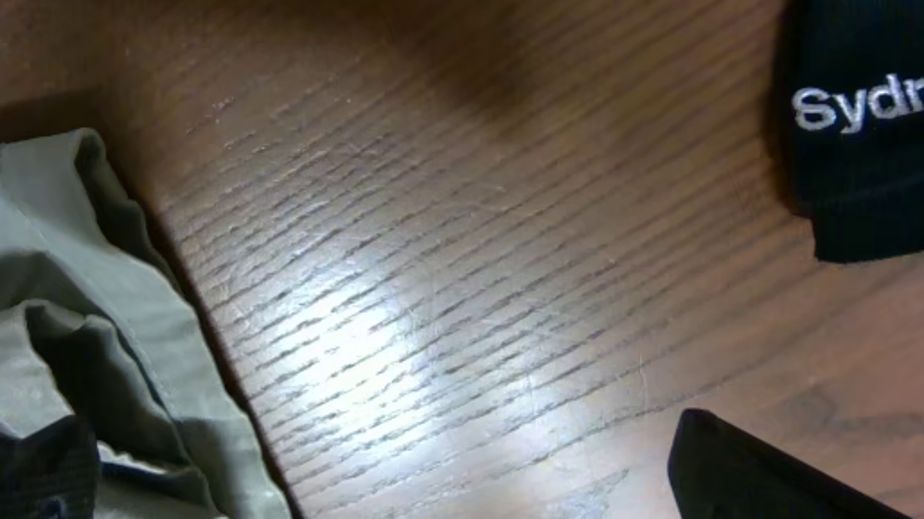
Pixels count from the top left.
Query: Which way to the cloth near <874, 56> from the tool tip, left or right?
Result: For the cloth near <874, 56>, it's right.
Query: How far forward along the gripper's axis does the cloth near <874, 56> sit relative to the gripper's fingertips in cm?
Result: About 5.1 cm along the axis.
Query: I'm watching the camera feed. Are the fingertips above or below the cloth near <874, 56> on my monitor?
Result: The fingertips appear below the cloth near <874, 56> in the picture.
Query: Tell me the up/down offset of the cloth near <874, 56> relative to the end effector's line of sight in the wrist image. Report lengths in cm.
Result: Just 5.8 cm up.
